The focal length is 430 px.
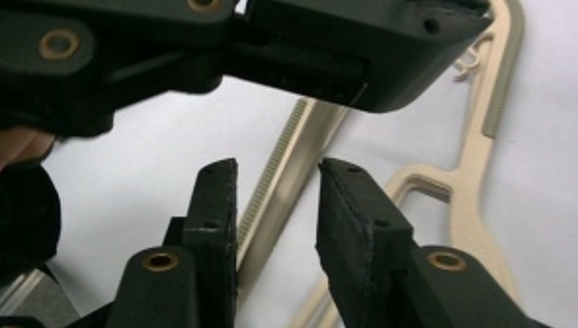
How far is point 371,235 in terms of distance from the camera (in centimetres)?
7.4

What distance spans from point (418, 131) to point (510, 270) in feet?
0.256

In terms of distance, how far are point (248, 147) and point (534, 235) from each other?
151 mm

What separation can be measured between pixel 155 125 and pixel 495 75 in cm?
22.1

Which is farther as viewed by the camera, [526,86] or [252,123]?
[252,123]

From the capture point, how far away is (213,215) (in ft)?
0.269

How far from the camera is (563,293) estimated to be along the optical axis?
6.15 inches

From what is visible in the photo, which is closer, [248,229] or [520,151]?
[520,151]

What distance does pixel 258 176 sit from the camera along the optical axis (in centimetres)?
24.1

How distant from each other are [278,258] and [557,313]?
4.30 inches

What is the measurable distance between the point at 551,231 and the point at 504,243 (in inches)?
0.64

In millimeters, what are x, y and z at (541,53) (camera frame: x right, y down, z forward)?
(121, -53, 218)

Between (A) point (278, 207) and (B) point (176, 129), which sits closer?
(A) point (278, 207)

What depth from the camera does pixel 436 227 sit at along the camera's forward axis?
0.611ft

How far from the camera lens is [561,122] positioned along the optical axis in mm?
194

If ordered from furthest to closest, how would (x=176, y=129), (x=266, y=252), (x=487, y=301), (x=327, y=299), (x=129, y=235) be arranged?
(x=176, y=129) → (x=129, y=235) → (x=266, y=252) → (x=327, y=299) → (x=487, y=301)

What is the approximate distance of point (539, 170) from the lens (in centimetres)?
18.4

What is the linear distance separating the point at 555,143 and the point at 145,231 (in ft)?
0.699

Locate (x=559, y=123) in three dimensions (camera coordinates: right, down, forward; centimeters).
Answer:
(11.4, -1.7, 19.3)

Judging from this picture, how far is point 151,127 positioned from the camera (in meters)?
0.312

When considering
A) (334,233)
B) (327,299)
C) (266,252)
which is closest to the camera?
(334,233)

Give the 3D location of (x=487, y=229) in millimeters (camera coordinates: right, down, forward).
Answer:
(78, 26, 178)

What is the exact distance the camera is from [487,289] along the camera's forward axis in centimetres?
6.7
